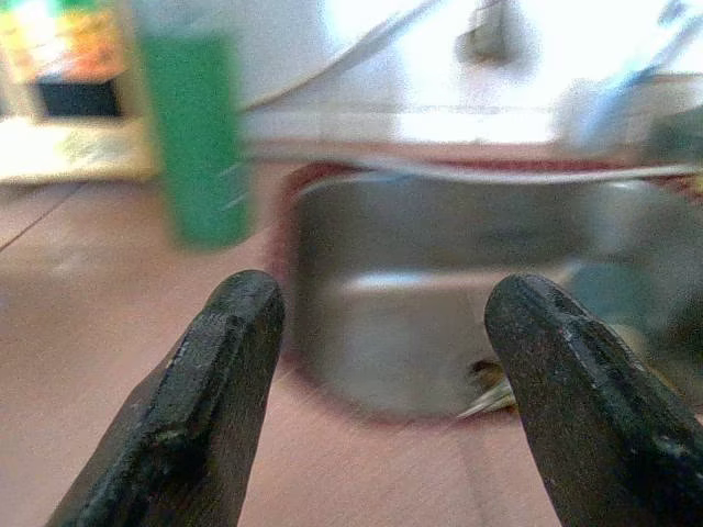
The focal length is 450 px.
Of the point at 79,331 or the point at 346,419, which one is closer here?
the point at 346,419

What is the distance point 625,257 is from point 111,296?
0.506 meters

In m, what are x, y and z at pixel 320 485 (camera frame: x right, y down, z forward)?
(-0.013, 0.085, 0.166)

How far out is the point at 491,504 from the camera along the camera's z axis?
0.161 metres

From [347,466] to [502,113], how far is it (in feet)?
1.544

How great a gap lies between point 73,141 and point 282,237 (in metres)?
0.173

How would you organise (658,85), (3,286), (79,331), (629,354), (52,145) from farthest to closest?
(658,85)
(52,145)
(3,286)
(79,331)
(629,354)

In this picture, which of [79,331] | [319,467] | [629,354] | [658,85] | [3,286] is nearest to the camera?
[629,354]

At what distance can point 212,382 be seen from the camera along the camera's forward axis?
64mm

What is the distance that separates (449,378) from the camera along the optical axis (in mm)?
421

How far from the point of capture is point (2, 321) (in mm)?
240

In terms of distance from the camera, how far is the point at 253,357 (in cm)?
7.9

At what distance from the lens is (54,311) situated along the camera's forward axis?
0.816ft

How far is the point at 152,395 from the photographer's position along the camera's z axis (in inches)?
2.44

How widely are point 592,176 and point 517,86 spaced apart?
13.6 cm

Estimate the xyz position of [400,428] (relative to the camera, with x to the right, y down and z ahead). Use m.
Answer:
(0.020, 0.072, 0.189)

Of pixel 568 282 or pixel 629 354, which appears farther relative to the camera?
pixel 568 282

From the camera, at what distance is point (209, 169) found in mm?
275

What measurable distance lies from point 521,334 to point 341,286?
0.406 meters

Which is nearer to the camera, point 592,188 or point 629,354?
point 629,354

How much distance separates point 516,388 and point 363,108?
46.6 centimetres

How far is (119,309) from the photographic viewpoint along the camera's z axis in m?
0.252

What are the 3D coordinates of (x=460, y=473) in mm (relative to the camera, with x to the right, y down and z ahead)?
(42, 83, 171)
